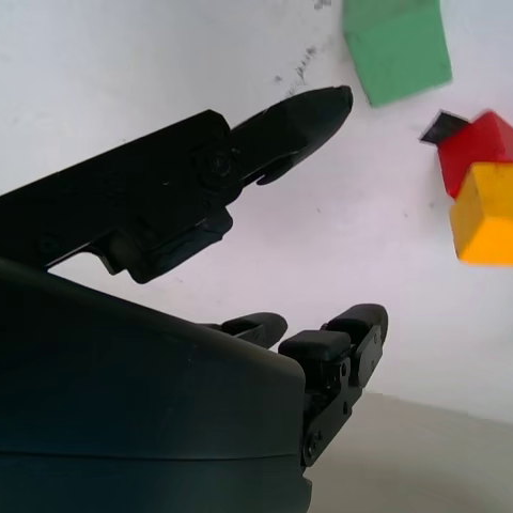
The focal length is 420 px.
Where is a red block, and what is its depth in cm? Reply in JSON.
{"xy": [487, 139], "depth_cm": 28.5}
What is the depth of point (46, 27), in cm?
29.4
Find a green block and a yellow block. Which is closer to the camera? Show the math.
Green block: at (394, 36), depth ≈ 21.8 cm
Yellow block: at (506, 214), depth ≈ 24.9 cm
Compare the depths: 21.8 < 24.9
Closer: green block
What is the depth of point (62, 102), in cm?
34.6
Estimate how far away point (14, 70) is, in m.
0.33
